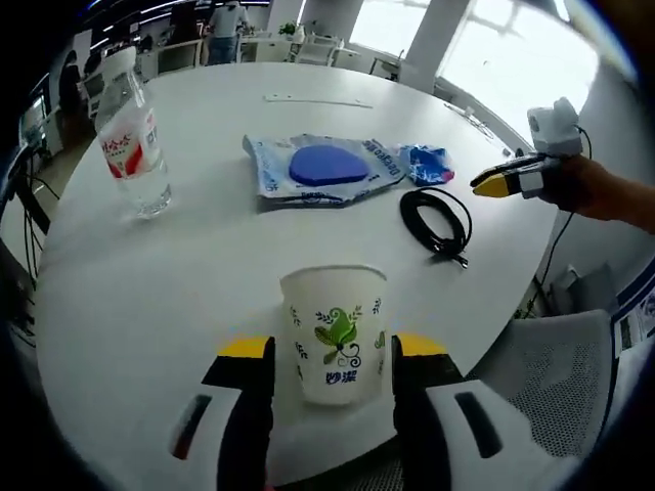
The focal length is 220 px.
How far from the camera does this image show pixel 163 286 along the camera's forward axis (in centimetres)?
13.9

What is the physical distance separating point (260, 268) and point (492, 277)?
302mm

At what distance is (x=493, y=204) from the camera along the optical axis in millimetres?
385

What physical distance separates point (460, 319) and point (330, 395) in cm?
17.2

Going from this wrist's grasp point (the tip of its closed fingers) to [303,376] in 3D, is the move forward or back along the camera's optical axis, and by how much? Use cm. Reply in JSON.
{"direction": "back", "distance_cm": 2.0}

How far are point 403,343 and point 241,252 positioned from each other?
0.492 ft

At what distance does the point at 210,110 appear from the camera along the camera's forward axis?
31.5 cm

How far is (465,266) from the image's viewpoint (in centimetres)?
23.4

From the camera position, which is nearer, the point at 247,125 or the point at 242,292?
the point at 242,292

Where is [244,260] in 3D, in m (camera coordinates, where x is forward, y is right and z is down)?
(0.176, -0.078, 0.014)

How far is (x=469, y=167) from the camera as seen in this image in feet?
1.515

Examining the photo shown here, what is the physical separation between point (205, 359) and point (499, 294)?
0.350 m

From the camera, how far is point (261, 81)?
18.59 inches

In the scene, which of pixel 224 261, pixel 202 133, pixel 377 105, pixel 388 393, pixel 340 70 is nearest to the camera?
pixel 388 393

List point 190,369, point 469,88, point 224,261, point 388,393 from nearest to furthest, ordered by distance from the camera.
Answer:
point 190,369, point 388,393, point 224,261, point 469,88

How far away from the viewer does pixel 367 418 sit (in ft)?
0.412

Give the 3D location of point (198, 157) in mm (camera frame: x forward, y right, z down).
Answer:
(234, -185, -118)

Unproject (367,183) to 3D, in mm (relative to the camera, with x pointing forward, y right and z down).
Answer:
(272, 44, -78)

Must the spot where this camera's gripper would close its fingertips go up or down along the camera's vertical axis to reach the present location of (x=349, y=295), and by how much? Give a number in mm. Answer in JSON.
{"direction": "up", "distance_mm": 22}

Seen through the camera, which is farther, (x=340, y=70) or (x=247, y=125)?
(x=340, y=70)

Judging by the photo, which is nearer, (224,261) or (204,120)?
(224,261)

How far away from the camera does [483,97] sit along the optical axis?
1638 mm

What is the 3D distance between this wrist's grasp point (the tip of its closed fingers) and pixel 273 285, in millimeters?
68

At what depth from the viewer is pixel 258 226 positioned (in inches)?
7.83

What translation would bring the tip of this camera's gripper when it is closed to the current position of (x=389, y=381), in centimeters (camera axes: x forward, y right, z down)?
(2.3, 4.8, 6.2)

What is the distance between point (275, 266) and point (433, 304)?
6.26 inches

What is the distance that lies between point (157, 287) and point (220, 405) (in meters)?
0.153
